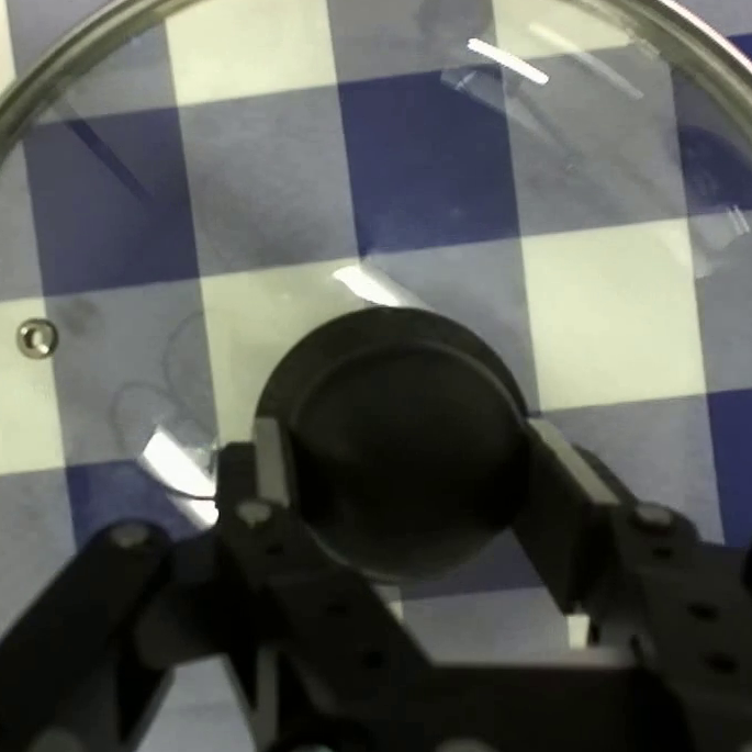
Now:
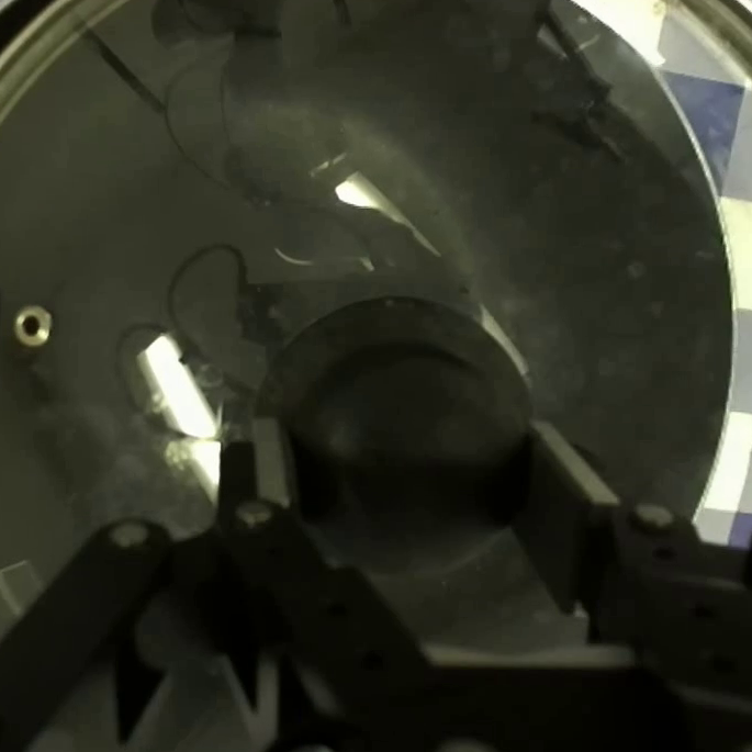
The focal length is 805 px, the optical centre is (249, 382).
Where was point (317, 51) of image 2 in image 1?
out of view
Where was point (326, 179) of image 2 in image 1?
out of view
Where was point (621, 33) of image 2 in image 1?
out of view
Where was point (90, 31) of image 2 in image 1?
out of view
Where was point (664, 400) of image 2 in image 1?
out of view
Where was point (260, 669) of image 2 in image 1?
on the gripper
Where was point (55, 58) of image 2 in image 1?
out of view
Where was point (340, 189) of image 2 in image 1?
out of view
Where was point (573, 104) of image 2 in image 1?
out of view
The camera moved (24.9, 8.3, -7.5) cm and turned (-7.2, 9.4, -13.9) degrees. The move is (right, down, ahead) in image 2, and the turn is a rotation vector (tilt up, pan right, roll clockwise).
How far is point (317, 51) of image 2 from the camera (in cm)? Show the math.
Match in image 1: out of view, so can't triangulate
Depth by eye ≈ 20.1 cm
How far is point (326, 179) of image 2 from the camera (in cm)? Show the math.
Match in image 1: out of view, so can't triangulate
Depth by eye ≈ 20.6 cm
